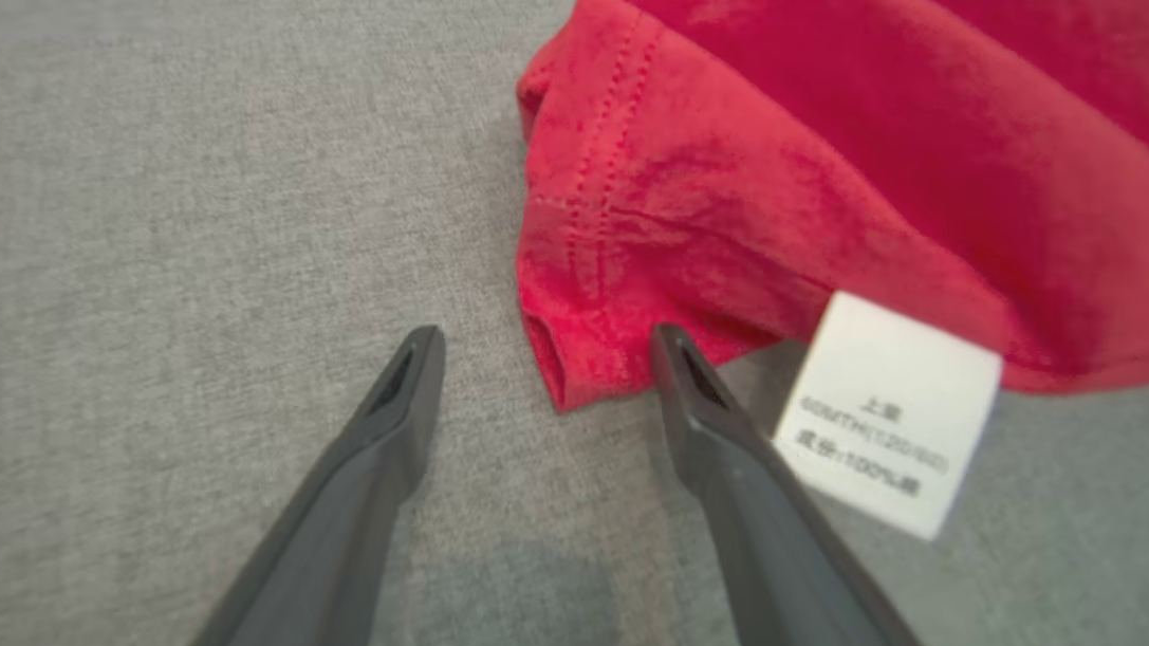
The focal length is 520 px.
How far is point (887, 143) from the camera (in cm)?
8.4
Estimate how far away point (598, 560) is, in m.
0.094
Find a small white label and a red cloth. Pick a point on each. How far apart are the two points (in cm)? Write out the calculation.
Small white label: pixel (895, 386), depth ≈ 7.8 cm
Red cloth: pixel (886, 100), depth ≈ 8.3 cm
Gap across the image ≈ 4.6 cm
Depth gap = 8.3 - 7.8 = 0.5 cm
Total distance = √(gap across the image² + depth gap²) = √(4.6² + 0.5²) = 4.6 cm
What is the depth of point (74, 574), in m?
0.079
